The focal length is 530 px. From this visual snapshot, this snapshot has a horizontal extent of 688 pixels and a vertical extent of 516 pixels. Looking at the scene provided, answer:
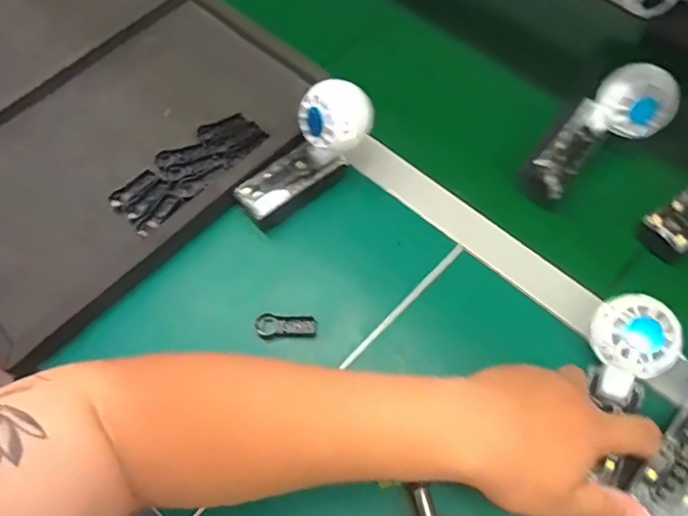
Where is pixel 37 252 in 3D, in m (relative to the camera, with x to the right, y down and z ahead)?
(-0.297, -0.004, 0.522)

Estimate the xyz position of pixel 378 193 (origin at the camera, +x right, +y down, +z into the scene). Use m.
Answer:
(0.034, -0.062, 0.527)

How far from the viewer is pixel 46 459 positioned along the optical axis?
265 millimetres

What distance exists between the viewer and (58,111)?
2.038ft

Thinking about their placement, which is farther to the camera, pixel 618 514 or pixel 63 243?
pixel 63 243

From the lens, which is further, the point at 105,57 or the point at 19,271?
the point at 105,57

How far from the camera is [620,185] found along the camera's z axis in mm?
576

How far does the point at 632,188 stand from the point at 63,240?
0.590 meters

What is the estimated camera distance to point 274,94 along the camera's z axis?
0.793m

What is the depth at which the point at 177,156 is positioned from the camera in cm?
56.7

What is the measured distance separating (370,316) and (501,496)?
0.199 m

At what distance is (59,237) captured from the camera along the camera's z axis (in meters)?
0.528

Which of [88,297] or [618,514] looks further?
[88,297]

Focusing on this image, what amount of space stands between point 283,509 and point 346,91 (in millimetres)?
366

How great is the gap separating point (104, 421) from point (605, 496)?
31.4 centimetres

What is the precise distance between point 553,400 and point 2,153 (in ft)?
1.995

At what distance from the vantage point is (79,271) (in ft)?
1.629

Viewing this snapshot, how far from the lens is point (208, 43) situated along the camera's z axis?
27.89 inches

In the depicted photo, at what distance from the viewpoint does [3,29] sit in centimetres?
68.7

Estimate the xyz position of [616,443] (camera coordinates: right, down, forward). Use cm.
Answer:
(18.4, 12.5, 34.2)

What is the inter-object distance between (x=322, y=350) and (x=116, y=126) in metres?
0.361

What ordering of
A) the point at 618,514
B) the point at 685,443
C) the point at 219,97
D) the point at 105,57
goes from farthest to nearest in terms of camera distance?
1. the point at 219,97
2. the point at 105,57
3. the point at 685,443
4. the point at 618,514

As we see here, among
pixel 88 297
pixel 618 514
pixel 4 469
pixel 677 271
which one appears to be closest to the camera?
pixel 4 469
